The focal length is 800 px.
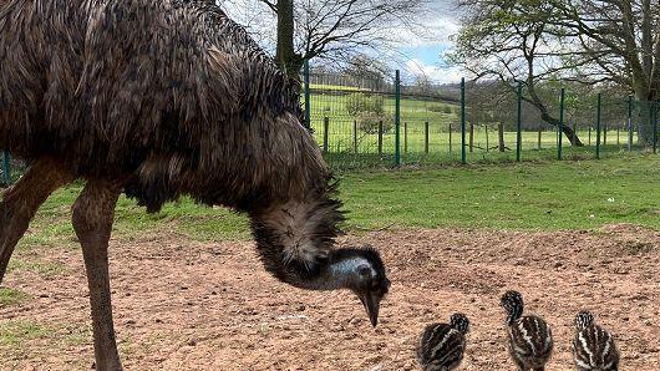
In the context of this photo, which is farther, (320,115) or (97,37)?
(320,115)

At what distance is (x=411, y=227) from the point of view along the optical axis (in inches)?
433

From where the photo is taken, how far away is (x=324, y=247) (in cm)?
450

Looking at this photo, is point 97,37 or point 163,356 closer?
point 97,37

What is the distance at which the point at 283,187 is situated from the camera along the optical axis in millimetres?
4275

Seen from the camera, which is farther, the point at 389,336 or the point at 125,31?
the point at 389,336

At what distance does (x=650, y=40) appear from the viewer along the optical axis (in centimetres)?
3544

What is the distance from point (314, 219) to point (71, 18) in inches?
63.1

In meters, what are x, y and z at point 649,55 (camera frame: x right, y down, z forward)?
(14.41, -5.88, 34.76)

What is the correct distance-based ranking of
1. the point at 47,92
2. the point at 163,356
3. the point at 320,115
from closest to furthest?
the point at 47,92
the point at 163,356
the point at 320,115

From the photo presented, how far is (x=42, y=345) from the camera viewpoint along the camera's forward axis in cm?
597

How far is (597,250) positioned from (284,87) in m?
5.60

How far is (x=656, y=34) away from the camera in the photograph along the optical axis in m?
34.9

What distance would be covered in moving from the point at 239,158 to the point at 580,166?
71.7 ft

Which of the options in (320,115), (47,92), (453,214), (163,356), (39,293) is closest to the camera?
(47,92)

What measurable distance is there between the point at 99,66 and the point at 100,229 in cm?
97

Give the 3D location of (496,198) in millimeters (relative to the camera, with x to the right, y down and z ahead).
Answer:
(3070, 242, 14519)

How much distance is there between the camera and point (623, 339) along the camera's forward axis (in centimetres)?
552

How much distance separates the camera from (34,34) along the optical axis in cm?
397

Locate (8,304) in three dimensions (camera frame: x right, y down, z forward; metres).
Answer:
(-2.80, 1.04, 7.31)

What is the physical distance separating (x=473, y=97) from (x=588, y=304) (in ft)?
69.9

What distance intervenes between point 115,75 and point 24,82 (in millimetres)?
420

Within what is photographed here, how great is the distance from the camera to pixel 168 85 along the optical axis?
12.9 ft
